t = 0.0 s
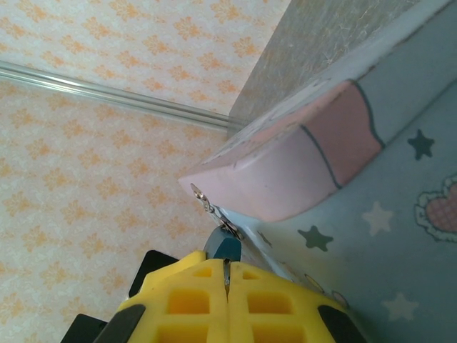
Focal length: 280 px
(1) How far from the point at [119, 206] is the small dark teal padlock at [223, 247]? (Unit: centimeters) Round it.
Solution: approximately 66 cm
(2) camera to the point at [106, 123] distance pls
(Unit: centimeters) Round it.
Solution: approximately 76 cm
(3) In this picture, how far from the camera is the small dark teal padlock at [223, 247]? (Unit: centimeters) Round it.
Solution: approximately 11 cm
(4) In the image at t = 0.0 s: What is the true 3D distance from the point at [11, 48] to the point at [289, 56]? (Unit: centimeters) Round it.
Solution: approximately 67 cm
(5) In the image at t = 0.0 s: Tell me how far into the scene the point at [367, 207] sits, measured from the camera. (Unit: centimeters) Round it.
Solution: approximately 7 cm
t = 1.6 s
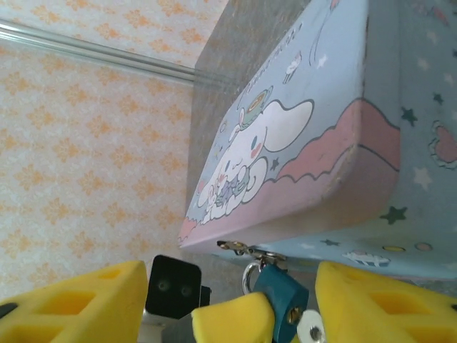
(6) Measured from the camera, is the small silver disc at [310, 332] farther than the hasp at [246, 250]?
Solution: no
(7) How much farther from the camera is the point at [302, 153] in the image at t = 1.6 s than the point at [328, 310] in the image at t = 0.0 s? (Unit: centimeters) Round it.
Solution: 3 cm
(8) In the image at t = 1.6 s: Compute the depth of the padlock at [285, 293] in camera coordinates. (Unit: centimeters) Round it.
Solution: approximately 12 cm
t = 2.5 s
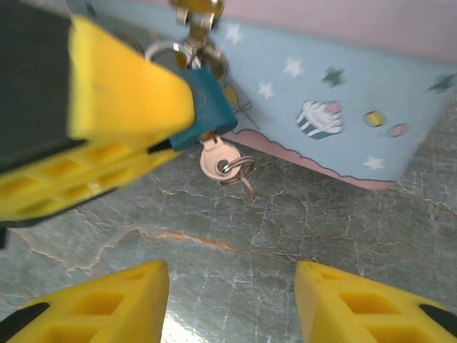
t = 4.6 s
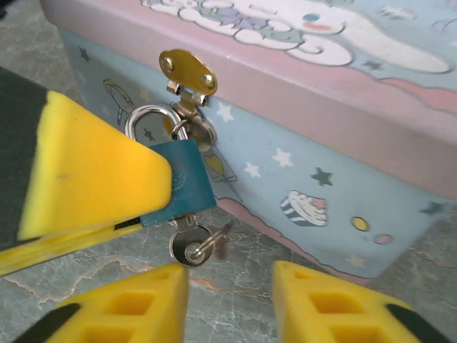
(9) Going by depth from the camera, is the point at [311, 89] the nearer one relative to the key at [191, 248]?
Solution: yes
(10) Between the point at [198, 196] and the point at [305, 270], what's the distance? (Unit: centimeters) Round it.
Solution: approximately 4 cm
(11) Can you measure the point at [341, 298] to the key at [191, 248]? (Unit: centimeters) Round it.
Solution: approximately 5 cm
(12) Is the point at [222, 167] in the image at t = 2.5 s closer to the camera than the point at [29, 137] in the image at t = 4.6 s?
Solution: no
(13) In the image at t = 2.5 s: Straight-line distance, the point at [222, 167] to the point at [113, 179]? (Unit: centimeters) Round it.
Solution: approximately 4 cm
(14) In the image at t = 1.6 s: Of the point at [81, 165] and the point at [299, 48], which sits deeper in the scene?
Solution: the point at [81, 165]
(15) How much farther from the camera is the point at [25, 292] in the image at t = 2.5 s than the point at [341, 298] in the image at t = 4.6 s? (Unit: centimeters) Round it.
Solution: 13 cm
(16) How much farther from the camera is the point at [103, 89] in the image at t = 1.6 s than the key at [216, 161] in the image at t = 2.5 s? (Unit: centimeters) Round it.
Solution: 62 cm
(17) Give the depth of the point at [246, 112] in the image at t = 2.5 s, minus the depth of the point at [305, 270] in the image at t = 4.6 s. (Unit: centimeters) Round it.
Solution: 3 cm
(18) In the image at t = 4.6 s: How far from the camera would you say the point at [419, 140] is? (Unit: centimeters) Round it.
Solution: approximately 6 cm
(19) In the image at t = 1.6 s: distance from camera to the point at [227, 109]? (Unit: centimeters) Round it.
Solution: approximately 47 cm
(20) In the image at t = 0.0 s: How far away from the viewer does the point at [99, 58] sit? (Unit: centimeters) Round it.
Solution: approximately 67 cm
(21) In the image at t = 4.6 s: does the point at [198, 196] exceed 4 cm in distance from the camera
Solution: yes
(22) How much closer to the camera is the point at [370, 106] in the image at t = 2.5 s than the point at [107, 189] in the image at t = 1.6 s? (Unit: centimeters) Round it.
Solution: 58 cm
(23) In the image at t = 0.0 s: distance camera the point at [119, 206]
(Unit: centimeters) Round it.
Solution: approximately 70 cm
